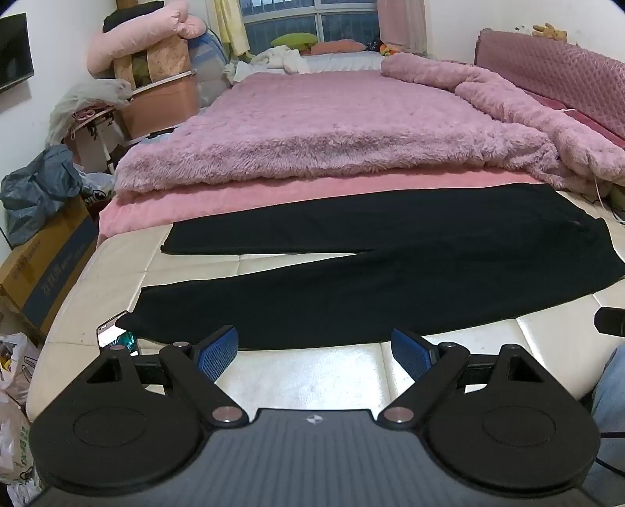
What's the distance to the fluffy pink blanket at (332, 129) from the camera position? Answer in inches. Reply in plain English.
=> Along the camera's viewing axis, the fluffy pink blanket at (332, 129) is 23.7 in out.
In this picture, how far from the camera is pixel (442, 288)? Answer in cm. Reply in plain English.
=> Measured from the camera, pixel (442, 288) is 36.9 cm away.
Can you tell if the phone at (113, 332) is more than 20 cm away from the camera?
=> yes
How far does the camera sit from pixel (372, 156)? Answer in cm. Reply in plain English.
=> The range from the camera to pixel (372, 156) is 59.9 cm.
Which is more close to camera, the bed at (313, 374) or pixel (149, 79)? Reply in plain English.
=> Of the bed at (313, 374) and pixel (149, 79), the shallower in depth is the bed at (313, 374).
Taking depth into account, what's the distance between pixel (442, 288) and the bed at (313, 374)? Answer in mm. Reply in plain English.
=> The Euclidean distance from pixel (442, 288) to the bed at (313, 374) measures 208 mm.
